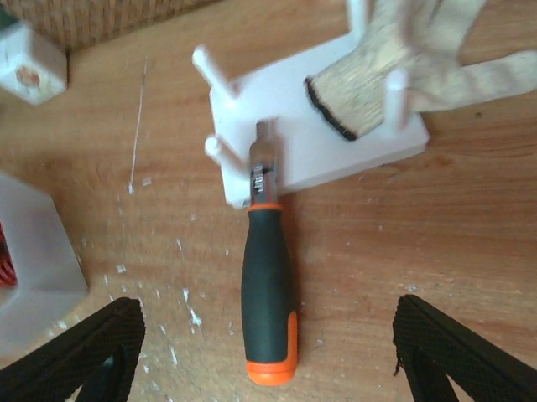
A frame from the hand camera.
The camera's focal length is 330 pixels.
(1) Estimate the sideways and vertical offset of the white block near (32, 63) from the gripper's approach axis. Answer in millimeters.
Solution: Shift 268mm to the left and 46mm up.
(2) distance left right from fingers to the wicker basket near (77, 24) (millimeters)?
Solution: 229mm to the left, approximately.
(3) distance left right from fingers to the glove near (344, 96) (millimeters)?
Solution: 56mm to the right, approximately.
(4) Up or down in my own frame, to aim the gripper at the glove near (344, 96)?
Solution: You'd move up.
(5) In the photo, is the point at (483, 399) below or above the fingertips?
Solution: In the photo, the point at (483, 399) is below the fingertips.
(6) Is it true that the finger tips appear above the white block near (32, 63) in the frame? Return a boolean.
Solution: False.
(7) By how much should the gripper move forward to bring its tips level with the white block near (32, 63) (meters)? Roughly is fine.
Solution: Looks like 0.32m.
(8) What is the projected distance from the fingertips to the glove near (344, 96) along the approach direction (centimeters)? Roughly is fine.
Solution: About 19cm, forward only.
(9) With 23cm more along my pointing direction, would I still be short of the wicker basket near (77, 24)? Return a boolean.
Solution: true
